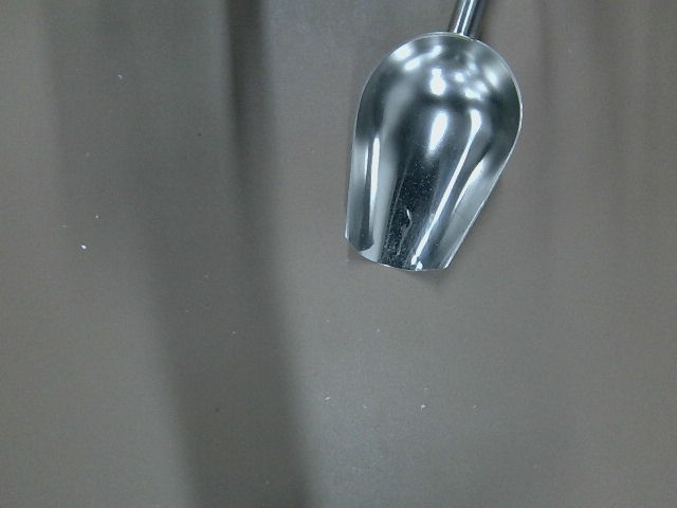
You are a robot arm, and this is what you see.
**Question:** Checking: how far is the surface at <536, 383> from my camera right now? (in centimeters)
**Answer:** 34.5 cm, roughly.

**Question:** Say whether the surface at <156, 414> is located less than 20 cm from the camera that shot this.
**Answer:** nope

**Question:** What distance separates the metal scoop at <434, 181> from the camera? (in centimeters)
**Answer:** Maybe 30.8 cm.

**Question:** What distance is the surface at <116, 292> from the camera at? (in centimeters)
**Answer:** The surface at <116, 292> sits about 34.3 cm away.

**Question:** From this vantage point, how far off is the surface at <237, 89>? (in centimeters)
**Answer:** It's about 32.8 cm away.

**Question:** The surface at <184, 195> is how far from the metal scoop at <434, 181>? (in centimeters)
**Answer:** That's roughly 16.8 cm.

